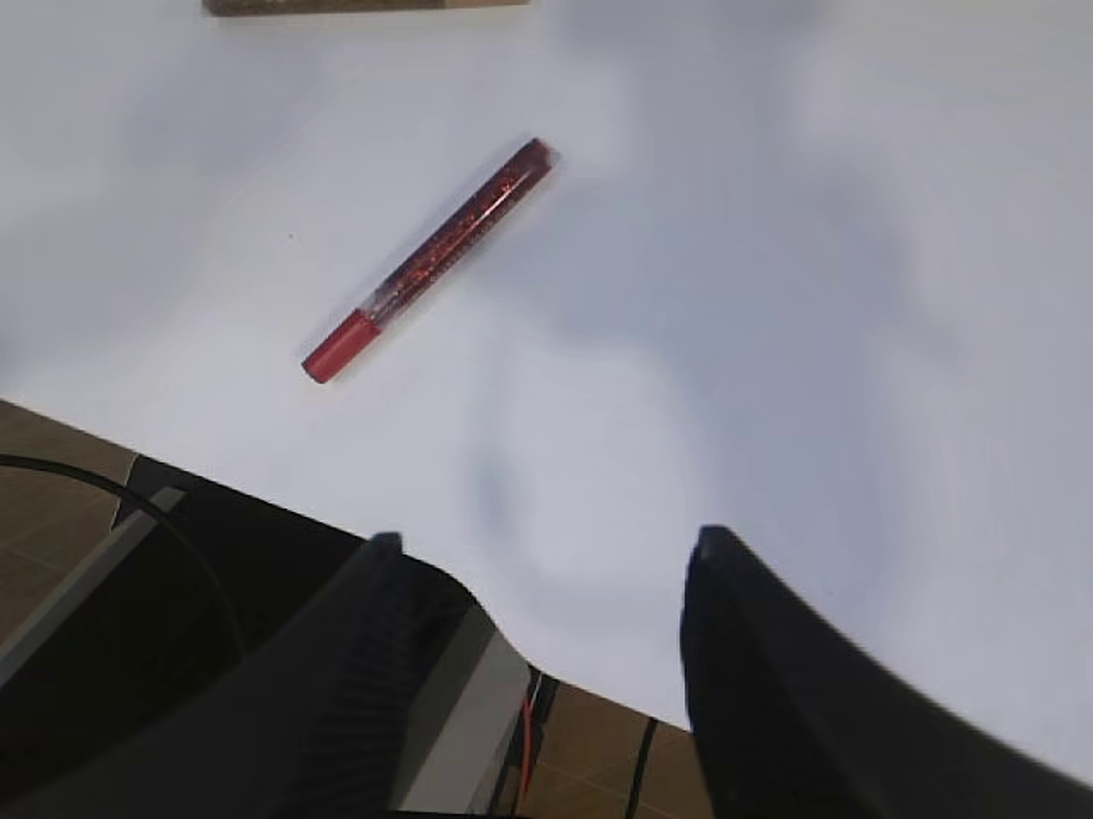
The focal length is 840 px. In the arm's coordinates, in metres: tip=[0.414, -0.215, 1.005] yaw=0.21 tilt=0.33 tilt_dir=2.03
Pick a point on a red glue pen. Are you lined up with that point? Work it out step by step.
Red glue pen: pixel (438, 258)
Spot straight below the gripper: (577, 384)
Gap right in the picture ≈ -0.055 m
Gap up in the picture ≈ 0.051 m
Picture right, in the arm's axes = (cos(yaw), sin(yaw)) = (cos(0.21), sin(0.21)) = (0.978, 0.208)
Picture up, in the arm's axes = (-sin(yaw), cos(yaw)) = (-0.208, 0.978)
Move = gap right × picture right + gap up × picture up = -0.055 × (0.978, 0.208) + 0.051 × (-0.208, 0.978) = (-0.064, 0.038) m
Goal = tip + move = (0.414, -0.215) + (-0.064, 0.038) = (0.350, -0.177) m
Distance to move = √((-0.064)² + 0.038²) = 0.074 m
Lined up (within 0.02 m)? 0.074 ≥ 0.02, so no
